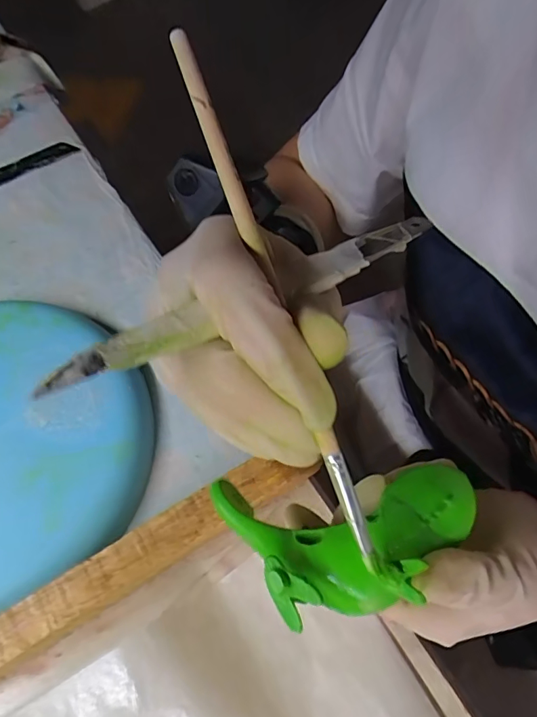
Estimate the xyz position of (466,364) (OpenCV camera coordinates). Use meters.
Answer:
(0.104, 0.003, 0.243)

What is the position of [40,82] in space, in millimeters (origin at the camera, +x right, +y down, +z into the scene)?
(-196, -237, 401)

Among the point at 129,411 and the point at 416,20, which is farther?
the point at 129,411

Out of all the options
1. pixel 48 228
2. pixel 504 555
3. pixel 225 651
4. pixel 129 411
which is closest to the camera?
pixel 504 555

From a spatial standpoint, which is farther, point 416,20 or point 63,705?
point 416,20

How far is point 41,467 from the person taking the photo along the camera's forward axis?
0.241 m

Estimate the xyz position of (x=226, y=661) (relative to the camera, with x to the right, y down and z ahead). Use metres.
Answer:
(-0.019, 0.139, 0.210)

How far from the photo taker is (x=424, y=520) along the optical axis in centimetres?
16.9

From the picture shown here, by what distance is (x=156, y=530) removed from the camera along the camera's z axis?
21.2 cm

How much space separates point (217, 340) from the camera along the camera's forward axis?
13.2cm

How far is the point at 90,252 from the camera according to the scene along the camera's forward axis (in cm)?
33.0

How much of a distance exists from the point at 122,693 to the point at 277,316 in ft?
0.583

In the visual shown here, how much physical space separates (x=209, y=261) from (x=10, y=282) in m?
0.258

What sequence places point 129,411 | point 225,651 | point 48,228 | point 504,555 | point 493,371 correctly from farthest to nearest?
point 48,228 → point 129,411 → point 493,371 → point 225,651 → point 504,555

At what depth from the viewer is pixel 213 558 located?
0.242 metres

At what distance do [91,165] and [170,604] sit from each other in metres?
0.318

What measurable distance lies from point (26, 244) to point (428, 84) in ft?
0.912

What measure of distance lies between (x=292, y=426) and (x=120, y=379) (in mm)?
162

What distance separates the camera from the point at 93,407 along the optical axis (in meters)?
0.262

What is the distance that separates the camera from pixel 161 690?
0.633ft

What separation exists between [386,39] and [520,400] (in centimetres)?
19.6

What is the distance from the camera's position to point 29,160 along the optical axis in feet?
1.184

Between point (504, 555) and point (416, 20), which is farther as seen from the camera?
point (416, 20)
